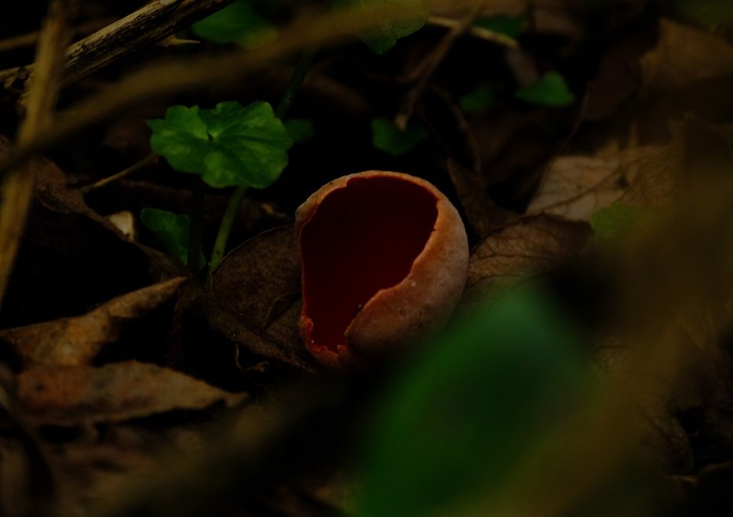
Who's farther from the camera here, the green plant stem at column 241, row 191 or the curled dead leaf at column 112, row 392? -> The green plant stem.
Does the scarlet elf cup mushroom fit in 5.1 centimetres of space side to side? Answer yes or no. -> Yes.
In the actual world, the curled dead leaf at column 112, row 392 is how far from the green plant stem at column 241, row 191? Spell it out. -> Six centimetres.
